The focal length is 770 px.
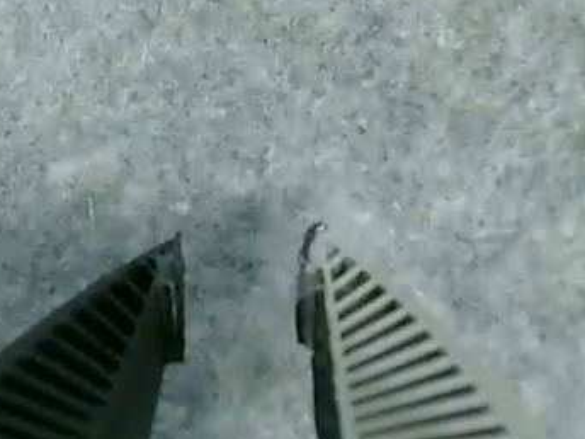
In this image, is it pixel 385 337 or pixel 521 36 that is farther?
pixel 521 36

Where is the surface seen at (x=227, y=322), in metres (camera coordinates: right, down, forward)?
(-0.012, 0.018, 0.139)

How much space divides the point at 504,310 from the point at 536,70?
4.2 cm

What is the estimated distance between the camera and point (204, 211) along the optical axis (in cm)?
14.1

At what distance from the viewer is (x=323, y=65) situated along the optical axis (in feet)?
0.460

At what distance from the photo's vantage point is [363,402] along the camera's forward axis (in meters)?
0.093

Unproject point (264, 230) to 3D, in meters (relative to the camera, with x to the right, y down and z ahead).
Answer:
(-0.005, 0.002, 0.140)

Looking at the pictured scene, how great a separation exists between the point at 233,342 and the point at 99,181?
0.039m

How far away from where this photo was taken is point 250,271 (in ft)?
0.458

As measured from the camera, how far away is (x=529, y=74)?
0.450 feet

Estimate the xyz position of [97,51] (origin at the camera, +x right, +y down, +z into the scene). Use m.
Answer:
(-0.037, -0.032, 0.143)

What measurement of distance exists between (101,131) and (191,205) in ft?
0.074

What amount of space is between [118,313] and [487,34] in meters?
0.080

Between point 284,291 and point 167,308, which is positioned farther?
point 284,291

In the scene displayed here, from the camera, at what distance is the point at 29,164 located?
5.65 inches

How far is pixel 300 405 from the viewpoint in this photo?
0.452ft

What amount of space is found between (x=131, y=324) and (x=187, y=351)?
0.032 metres

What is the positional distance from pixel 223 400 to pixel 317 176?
4.3cm

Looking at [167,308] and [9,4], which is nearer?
[167,308]

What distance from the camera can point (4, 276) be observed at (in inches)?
5.62

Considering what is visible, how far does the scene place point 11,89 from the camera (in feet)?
0.475
